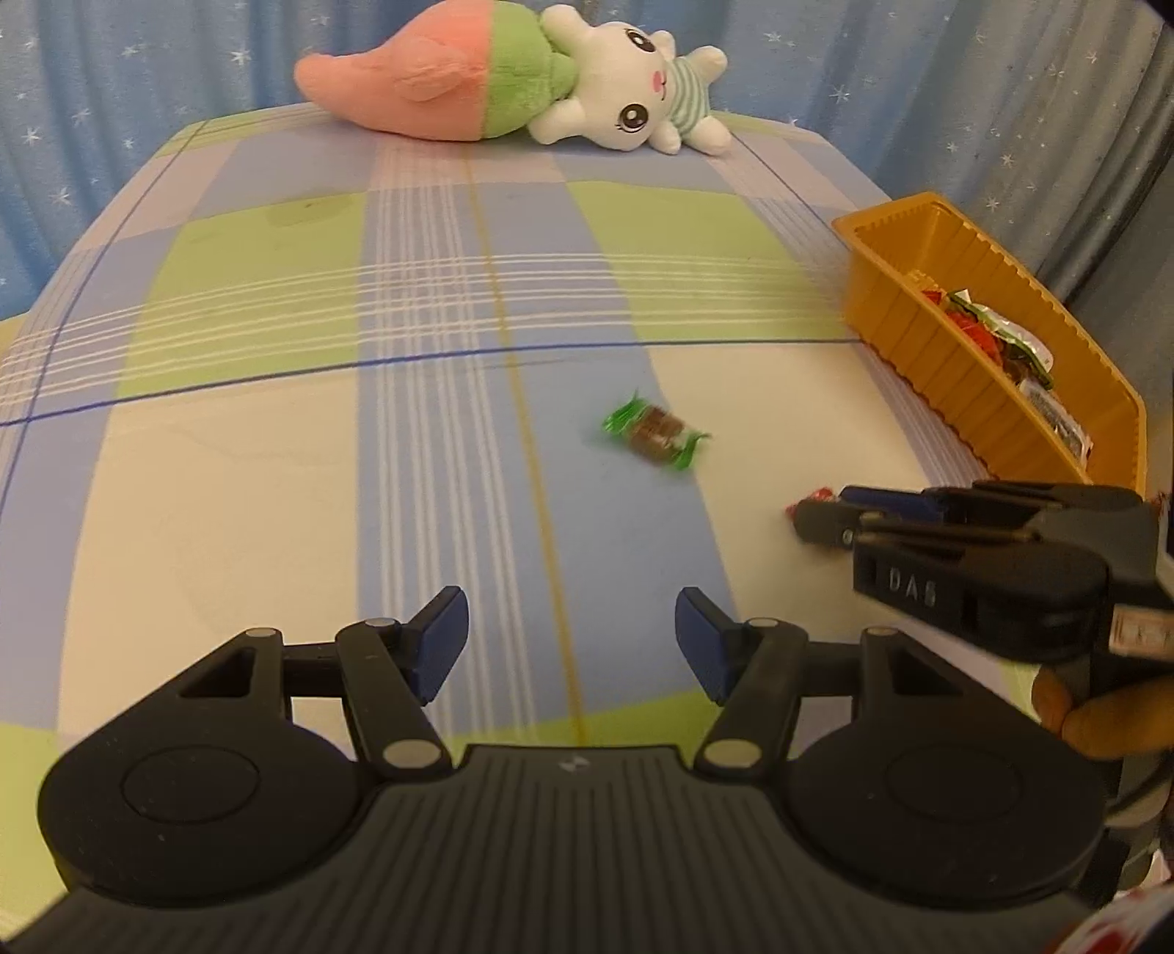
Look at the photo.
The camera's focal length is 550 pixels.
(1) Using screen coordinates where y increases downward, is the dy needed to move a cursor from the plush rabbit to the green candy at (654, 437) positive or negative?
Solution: Positive
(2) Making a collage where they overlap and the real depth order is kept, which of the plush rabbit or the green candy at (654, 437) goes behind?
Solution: The plush rabbit
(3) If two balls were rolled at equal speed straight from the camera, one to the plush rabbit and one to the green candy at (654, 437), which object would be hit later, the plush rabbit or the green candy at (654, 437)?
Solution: The plush rabbit
